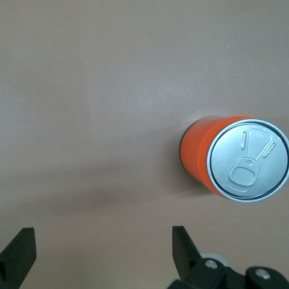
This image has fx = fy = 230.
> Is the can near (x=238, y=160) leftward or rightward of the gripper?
Right.
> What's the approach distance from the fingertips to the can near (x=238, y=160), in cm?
28.9 centimeters.
